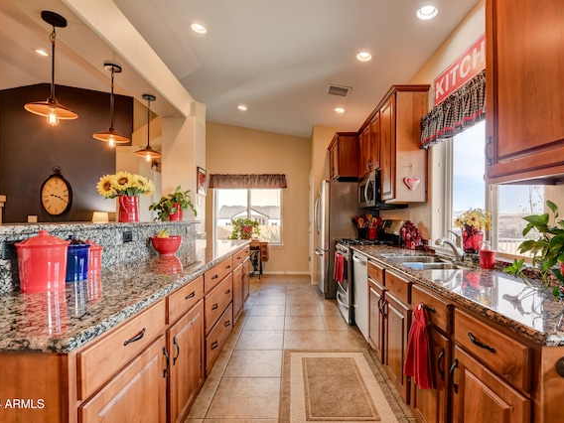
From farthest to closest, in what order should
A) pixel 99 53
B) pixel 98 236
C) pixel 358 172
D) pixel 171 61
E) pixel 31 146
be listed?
pixel 31 146
pixel 358 172
pixel 171 61
pixel 99 53
pixel 98 236

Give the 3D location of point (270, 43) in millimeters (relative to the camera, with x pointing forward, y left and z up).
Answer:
(2943, 107, 1649)

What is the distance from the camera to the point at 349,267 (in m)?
3.38

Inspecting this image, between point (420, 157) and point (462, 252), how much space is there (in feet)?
3.75

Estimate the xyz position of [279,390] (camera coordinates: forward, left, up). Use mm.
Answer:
(2146, 14, -1282)

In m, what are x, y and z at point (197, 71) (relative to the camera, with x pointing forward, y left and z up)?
(3.82, 1.06, 1.76)

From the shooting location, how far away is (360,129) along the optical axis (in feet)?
14.0

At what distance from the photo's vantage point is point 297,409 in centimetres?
193

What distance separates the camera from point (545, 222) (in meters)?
1.13

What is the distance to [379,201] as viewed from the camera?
11.1ft

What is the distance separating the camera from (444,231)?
267cm

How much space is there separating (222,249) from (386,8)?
8.16 ft

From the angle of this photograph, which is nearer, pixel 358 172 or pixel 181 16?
pixel 181 16

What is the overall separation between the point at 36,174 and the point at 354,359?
5.90 m

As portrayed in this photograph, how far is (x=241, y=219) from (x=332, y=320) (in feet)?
11.0

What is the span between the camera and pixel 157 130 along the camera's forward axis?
5.16 metres

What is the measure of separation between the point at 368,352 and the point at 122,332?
228cm

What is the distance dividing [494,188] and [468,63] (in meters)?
0.95

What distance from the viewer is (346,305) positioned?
3.48 m

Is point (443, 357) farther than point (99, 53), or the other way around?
point (99, 53)

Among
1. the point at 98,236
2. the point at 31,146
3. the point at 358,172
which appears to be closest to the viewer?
the point at 98,236

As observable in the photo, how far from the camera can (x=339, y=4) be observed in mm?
2256

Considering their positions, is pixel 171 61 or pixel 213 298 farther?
pixel 171 61
